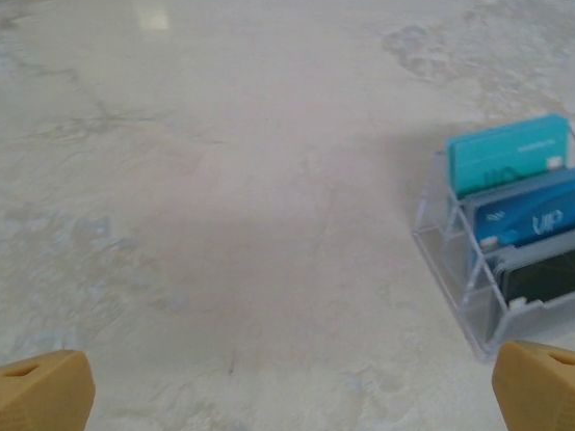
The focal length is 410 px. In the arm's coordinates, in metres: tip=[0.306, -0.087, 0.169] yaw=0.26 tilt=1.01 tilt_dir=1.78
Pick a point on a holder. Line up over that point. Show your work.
Holder: pixel (449, 267)
Spot straight below the gripper: (266, 423)
Error right in the picture ≈ 0.116 m
Error up in the picture ≈ 0.090 m
Picture right, in the arm's axes = (cos(yaw), sin(yaw)) = (cos(0.26), sin(0.26)) = (0.966, 0.257)
Picture up, in the arm's axes = (-sin(yaw), cos(yaw)) = (-0.257, 0.966)
Move = error right · picture right + error up · picture up = 0.116 · (0.966, 0.257) + 0.090 · (-0.257, 0.966) = (0.089, 0.117) m
New position = tip + move = (0.306, -0.087) + (0.089, 0.117) = (0.395, 0.030) m
Length of the move = √(0.089² + 0.117²) = 0.147 m
Lined up before the move (within 0.02 m)? 0.147 ≥ 0.02, so no
